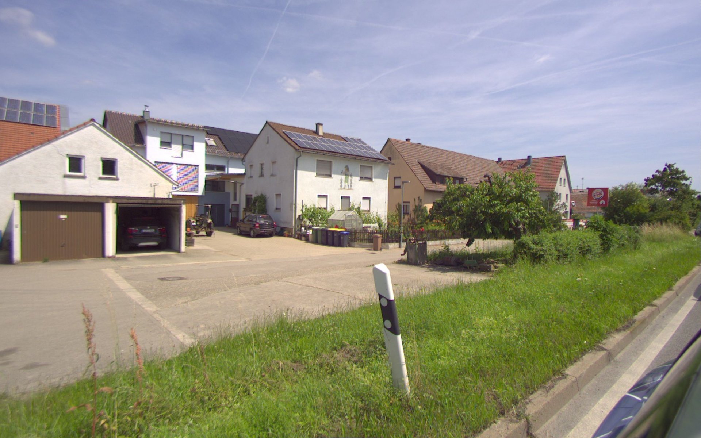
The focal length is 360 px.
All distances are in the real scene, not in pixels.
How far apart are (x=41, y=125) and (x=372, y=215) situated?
2851 centimetres

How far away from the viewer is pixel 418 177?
38.8 metres

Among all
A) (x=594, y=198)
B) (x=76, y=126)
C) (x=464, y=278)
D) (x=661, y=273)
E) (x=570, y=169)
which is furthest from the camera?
(x=570, y=169)

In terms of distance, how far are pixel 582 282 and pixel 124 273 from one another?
42.8ft

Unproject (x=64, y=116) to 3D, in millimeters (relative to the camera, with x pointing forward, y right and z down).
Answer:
(31552, -24539, -8184)

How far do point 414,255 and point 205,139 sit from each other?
1065 inches

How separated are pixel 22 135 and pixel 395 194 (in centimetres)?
3369

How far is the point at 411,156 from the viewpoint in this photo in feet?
137

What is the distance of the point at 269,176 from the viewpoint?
30.8 meters

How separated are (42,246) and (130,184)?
7.57 meters

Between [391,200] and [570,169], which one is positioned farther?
[570,169]

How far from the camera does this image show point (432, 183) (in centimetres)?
3942

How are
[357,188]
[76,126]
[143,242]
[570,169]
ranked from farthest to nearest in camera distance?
[570,169] → [357,188] → [76,126] → [143,242]

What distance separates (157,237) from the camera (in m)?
17.3

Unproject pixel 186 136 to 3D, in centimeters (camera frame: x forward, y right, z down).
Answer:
(3401, -1494, -706)

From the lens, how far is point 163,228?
1752cm

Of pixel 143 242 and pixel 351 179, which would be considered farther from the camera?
pixel 351 179

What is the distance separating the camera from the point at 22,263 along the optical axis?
13348 millimetres

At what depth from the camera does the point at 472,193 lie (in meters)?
13.0

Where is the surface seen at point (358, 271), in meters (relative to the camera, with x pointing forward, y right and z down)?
(13.15, 0.47, 1.98)

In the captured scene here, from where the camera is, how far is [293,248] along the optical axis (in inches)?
854

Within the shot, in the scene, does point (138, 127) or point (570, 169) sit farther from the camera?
point (570, 169)

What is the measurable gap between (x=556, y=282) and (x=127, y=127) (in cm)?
3638
